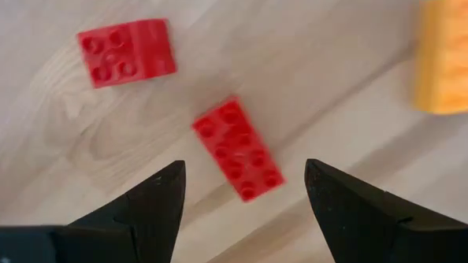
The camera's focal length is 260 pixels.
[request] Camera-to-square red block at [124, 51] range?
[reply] 0.141 meters
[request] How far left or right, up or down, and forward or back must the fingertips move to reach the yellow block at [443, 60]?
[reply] 0.109 meters to the right, 0.044 meters up, 0.044 meters forward
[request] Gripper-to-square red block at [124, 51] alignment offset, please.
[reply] 0.064 meters to the left, 0.048 meters up
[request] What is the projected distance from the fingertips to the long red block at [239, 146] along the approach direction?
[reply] 0.048 meters
